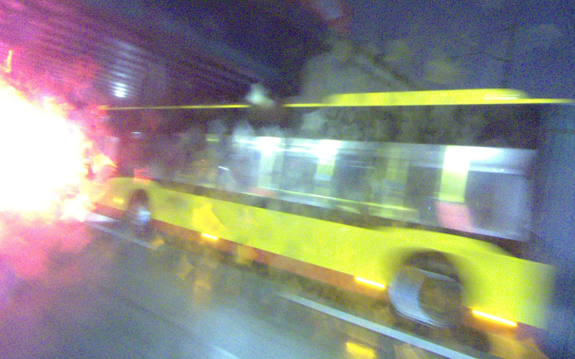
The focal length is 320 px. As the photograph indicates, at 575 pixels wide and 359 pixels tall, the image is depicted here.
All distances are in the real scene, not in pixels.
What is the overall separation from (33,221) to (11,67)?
12.5 metres

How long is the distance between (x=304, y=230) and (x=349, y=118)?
5.61 feet

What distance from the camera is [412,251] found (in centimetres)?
392

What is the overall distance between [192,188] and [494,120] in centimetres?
491

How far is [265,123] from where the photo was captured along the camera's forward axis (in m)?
5.38

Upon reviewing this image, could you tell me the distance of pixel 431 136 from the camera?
398 centimetres

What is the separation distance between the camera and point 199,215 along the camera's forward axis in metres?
5.95

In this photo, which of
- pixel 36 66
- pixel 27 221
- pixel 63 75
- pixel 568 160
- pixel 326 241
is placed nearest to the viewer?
pixel 568 160

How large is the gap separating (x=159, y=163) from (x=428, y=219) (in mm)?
5554

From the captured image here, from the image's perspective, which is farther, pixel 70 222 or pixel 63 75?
pixel 63 75

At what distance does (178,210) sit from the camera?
625 cm

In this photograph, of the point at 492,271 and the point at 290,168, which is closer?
the point at 492,271

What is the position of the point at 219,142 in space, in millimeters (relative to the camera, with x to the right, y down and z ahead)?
(-1498, -790, 7024)

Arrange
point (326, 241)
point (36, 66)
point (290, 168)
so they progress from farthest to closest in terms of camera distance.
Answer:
point (36, 66), point (290, 168), point (326, 241)

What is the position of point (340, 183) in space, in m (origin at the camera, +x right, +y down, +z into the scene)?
(1.20, 0.08, 7.17)

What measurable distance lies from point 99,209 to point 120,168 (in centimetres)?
120

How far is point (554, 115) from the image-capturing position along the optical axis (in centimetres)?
336

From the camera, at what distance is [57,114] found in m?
29.7

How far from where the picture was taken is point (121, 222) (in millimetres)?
7231

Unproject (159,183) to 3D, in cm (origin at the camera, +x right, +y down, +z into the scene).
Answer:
(-268, 7, 668)

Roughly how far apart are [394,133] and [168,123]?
467 cm

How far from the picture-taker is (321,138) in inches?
193

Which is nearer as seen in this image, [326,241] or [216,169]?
[326,241]
